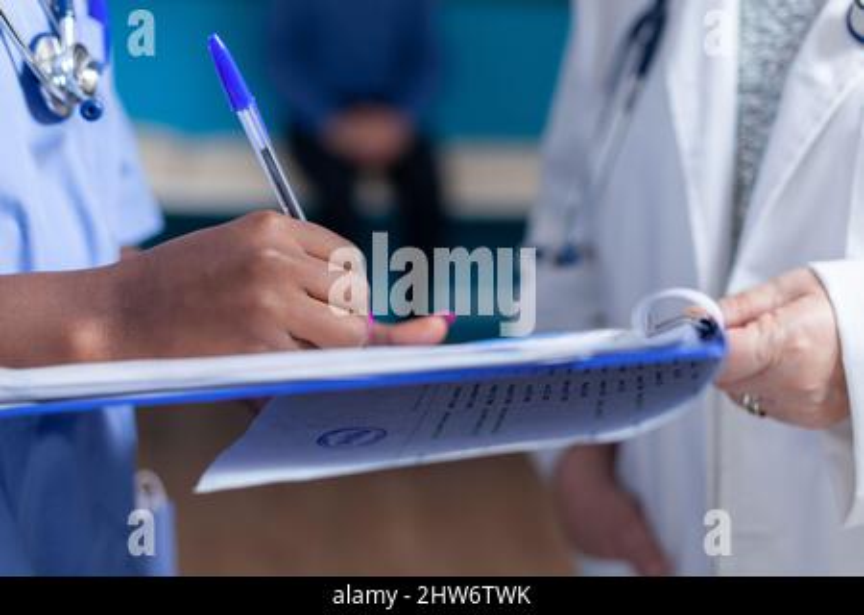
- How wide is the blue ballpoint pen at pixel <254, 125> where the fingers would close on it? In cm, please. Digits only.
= 0.8
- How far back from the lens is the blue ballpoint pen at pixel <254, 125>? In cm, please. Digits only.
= 88.2
